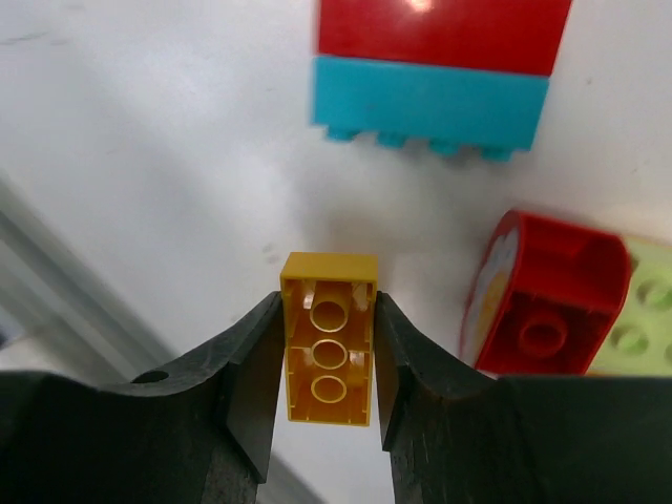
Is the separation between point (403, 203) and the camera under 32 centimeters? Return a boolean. True
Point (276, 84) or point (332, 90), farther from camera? Point (276, 84).
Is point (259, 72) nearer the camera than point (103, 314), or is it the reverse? Point (259, 72).
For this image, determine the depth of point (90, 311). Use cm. Roughly 21.9 centimeters.
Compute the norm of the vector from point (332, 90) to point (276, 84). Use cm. Roughly 4.1 centimeters.
